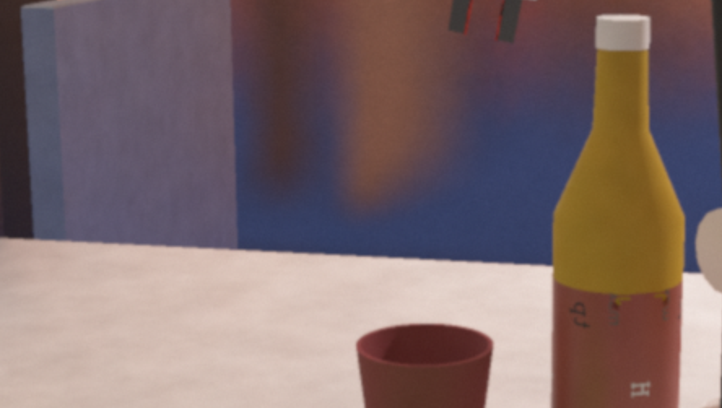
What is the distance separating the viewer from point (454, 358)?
36.36 inches

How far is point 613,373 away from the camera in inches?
32.58

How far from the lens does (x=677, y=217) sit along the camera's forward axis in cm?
82.5

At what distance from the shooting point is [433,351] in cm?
92.9

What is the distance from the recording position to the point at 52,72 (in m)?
2.65

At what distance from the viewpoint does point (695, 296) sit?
1330mm

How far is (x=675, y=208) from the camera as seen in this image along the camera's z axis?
2.709 ft

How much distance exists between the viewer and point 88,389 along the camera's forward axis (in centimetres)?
112.7
